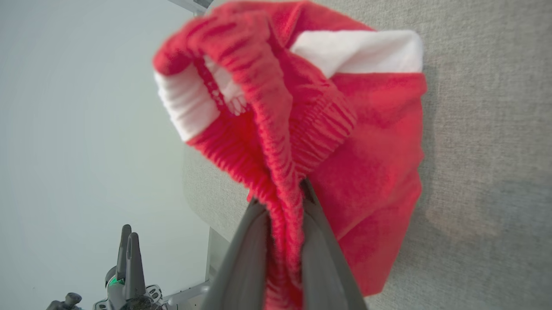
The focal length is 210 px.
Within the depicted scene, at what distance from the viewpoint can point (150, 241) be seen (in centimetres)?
86.8

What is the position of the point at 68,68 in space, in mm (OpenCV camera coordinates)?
(-633, -263, 622)

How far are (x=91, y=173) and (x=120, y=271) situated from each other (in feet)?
1.92

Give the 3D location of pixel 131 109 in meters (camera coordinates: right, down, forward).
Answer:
(-0.517, -0.162, 0.757)

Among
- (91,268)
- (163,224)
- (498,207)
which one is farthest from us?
(163,224)

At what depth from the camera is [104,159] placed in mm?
722

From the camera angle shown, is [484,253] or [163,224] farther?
[163,224]

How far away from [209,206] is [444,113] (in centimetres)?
34.4

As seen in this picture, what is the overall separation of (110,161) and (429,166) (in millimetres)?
904

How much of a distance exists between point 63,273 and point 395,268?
90.8 centimetres

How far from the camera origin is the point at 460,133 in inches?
5.23

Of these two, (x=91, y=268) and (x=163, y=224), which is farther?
(x=163, y=224)

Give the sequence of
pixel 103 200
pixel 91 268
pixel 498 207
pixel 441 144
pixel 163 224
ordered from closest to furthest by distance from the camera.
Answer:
pixel 498 207 < pixel 441 144 < pixel 91 268 < pixel 103 200 < pixel 163 224

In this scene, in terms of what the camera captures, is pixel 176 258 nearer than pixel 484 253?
No

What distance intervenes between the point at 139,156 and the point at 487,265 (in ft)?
3.06

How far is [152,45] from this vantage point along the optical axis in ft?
2.53

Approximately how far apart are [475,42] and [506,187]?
9.3 centimetres

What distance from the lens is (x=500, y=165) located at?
4.68 inches

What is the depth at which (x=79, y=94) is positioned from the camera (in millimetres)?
651

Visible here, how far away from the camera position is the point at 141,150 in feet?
2.62

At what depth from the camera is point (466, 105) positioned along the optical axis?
5.19 inches

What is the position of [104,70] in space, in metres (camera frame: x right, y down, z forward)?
(-0.566, -0.279, 0.685)

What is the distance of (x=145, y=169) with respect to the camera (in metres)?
0.82
